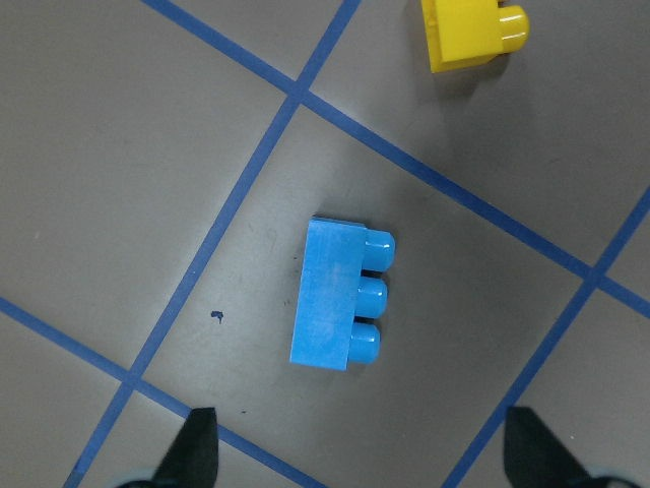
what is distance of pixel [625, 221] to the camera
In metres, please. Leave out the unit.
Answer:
0.324
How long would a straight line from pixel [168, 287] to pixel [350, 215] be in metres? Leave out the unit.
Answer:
0.140
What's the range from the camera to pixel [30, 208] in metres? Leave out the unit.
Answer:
0.328
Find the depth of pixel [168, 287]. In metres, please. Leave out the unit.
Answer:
0.338
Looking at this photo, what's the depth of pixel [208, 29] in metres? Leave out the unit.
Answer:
0.309
